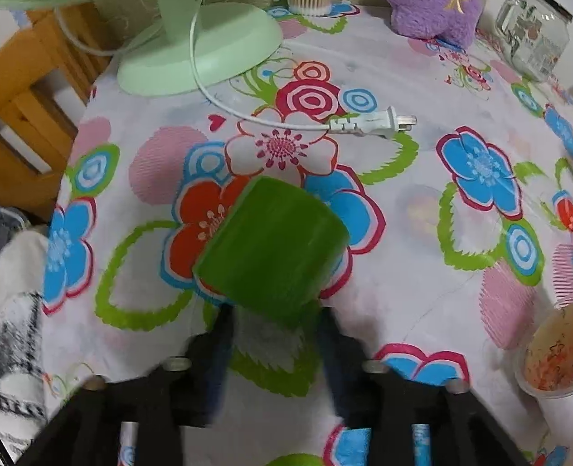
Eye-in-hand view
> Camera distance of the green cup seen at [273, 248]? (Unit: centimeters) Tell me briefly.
10.0 cm, roughly.
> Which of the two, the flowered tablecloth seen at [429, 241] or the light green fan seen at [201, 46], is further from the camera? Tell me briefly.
The light green fan is further.
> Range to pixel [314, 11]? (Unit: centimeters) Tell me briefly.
Pixel [314, 11] sits about 24.8 cm away.
